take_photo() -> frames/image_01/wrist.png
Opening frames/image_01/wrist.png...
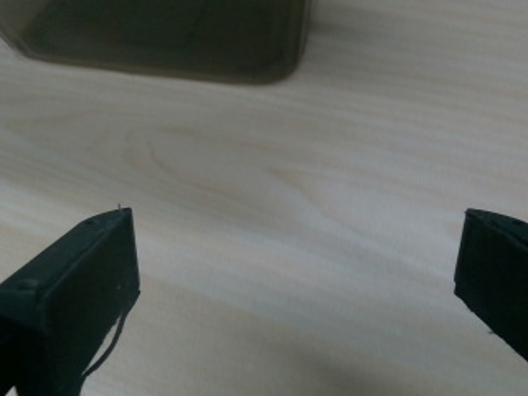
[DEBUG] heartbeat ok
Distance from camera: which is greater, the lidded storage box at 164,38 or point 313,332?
the lidded storage box at 164,38
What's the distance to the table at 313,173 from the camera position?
approx. 7.1 inches
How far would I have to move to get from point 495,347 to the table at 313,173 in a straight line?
approx. 4.1 inches
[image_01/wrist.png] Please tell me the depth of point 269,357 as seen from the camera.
approx. 5.5 inches
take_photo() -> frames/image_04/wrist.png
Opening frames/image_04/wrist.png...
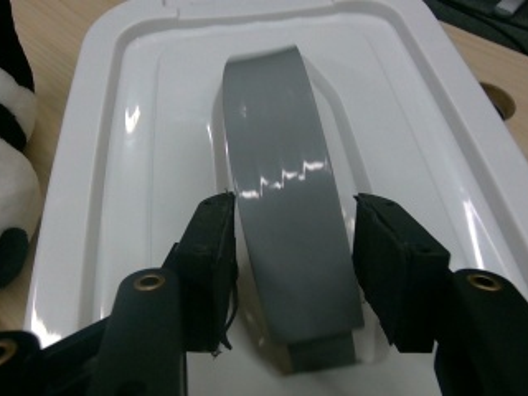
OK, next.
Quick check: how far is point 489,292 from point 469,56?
approx. 14.6 inches
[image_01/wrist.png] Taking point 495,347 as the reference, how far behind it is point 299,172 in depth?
approx. 1.7 inches
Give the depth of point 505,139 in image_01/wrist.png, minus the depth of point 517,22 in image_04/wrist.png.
-47.5 inches
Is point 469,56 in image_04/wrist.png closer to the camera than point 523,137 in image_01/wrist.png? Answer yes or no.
no
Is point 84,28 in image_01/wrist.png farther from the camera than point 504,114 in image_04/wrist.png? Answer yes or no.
no
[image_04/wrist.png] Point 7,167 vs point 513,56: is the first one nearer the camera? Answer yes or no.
yes
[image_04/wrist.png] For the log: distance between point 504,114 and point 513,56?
approx. 3.1 inches
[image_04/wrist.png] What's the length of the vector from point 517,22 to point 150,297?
approx. 71.4 inches
